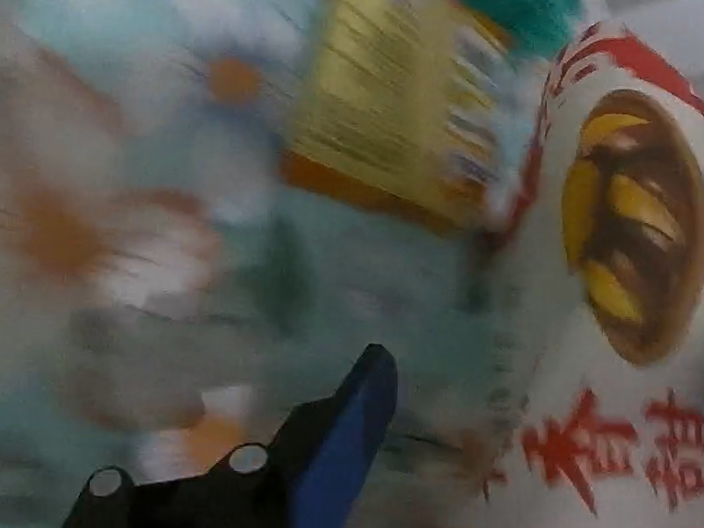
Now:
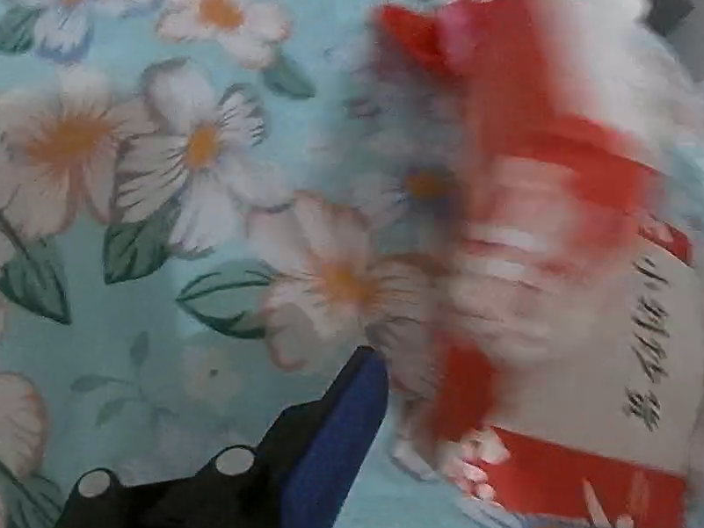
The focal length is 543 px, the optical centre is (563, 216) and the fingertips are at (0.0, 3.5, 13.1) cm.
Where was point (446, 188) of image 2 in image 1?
[267, 86]
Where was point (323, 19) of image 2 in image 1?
out of view
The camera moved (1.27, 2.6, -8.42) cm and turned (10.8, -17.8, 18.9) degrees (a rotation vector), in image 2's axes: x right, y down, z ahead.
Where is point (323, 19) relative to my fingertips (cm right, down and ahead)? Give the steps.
In image 1: out of view, so can't triangulate
Depth by eye ≈ 23.0 cm
Right of the camera ≈ -11.5 cm
Down from the camera ≈ -9.5 cm
Offset = (right, down, depth) − fingertips = (-11.5, -9.5, 23.0) − (0.0, 3.5, 13.1) = (-11.5, -13.0, 9.9) cm
Between the fingers? no
